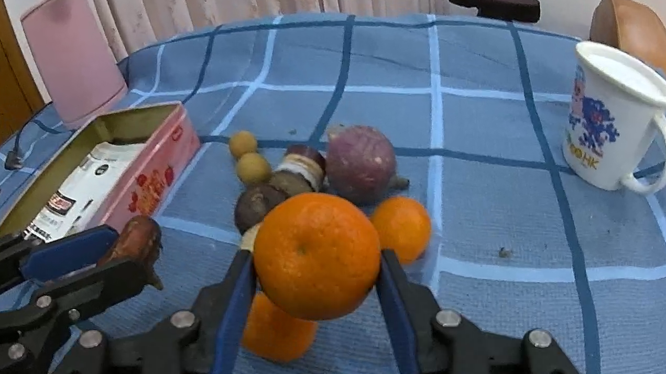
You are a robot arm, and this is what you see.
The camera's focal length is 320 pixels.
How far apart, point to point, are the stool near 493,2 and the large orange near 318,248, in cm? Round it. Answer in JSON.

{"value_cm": 202}

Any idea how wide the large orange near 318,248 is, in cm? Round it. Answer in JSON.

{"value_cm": 4}

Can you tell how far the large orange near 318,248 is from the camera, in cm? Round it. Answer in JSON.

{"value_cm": 10}

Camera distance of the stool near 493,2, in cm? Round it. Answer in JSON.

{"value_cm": 146}

